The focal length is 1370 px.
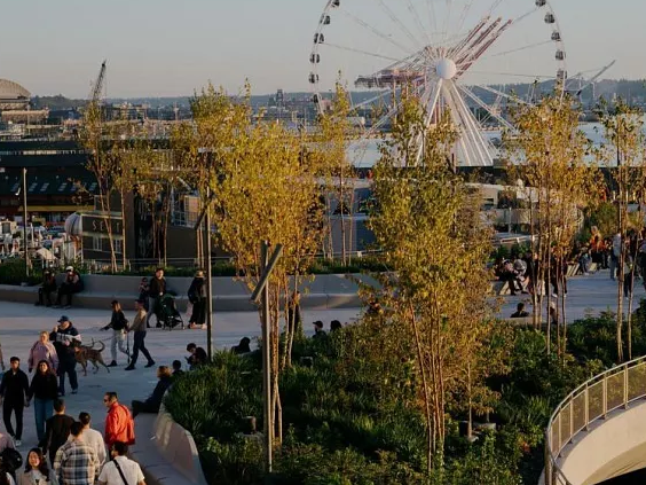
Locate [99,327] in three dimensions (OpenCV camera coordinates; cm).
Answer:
(-408, 155, 2528)

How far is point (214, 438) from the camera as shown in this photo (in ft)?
49.2

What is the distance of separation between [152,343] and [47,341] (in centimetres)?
674

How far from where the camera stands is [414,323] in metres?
14.8

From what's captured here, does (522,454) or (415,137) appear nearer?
(522,454)

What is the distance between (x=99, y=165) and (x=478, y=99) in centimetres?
2810

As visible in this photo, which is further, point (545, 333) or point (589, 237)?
point (589, 237)

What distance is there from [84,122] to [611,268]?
1602 cm

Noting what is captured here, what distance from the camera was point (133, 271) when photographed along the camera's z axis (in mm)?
29751

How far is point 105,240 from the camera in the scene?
43.9m

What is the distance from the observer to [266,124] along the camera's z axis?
19588 mm

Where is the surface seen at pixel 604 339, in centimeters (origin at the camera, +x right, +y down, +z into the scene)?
(474, 164, 2299)

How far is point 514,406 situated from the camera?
1846 cm

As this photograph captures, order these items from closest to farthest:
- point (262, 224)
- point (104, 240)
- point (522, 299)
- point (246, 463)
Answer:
point (246, 463)
point (262, 224)
point (522, 299)
point (104, 240)

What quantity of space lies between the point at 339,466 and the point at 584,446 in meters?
4.93

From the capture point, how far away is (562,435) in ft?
53.4

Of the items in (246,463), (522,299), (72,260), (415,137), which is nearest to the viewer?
(246,463)

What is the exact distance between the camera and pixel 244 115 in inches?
806

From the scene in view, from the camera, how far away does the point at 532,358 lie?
20723 mm

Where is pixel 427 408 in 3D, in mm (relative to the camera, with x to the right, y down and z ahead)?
(1142, 1811, 14939)

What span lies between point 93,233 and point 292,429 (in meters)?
30.4

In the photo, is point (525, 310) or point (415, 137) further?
point (525, 310)

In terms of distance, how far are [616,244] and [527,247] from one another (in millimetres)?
5112
